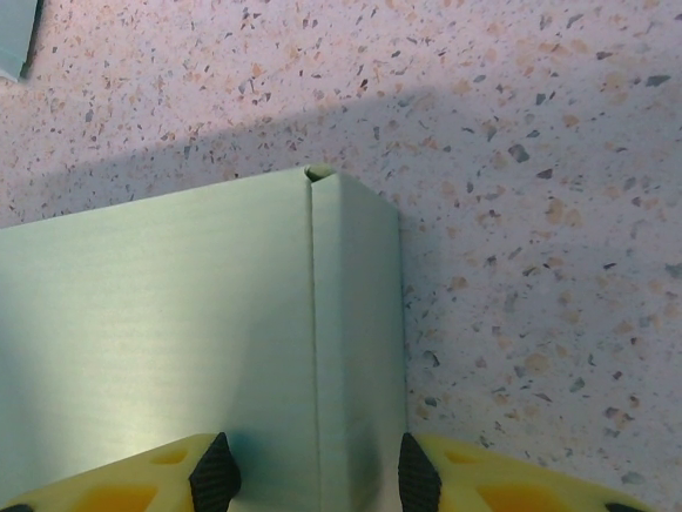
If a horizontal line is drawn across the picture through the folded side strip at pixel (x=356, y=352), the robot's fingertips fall below it.
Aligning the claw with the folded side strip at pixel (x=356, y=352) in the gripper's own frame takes 0.8 cm right and 2.2 cm up.
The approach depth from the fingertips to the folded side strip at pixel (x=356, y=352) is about 0.6 cm.
